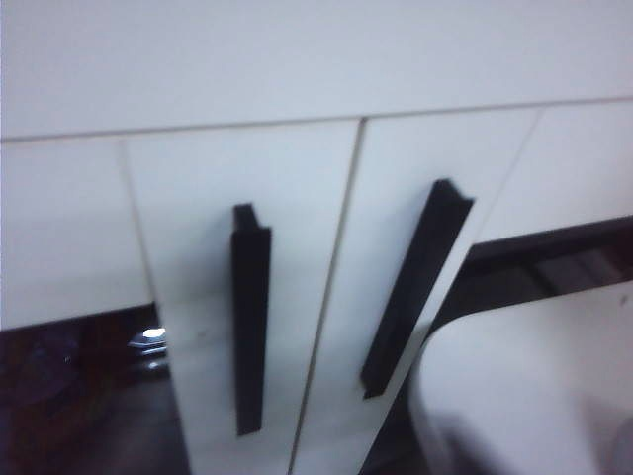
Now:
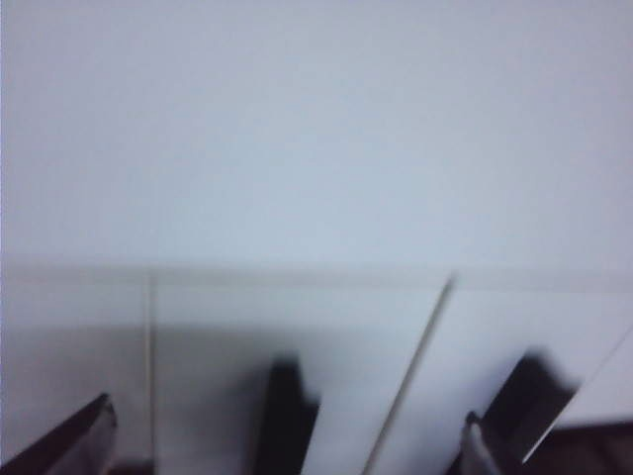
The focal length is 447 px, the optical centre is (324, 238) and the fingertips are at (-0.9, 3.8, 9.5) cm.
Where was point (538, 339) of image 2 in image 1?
[443, 172]
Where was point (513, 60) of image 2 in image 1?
out of view
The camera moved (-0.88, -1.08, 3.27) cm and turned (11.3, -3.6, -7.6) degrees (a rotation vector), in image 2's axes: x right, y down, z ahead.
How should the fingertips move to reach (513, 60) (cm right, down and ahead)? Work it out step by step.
Match in image 1: out of view, so can't triangulate
Estimated depth ≈ 7.7 cm
Right of the camera = (x - centre x) · depth / focal length = (513 - 324) · 7.7 / 447 = 3.3 cm
Down from the camera = (y - centre y) · depth / focal length = (60 - 238) · 7.7 / 447 = -3.1 cm
Offset = (right, down, depth) - fingertips = (3.3, -3.1, 7.7) - (-0.9, 3.8, 9.5) = (4.2, -6.9, -1.8) cm
Would the fingertips close on that exact spot? no
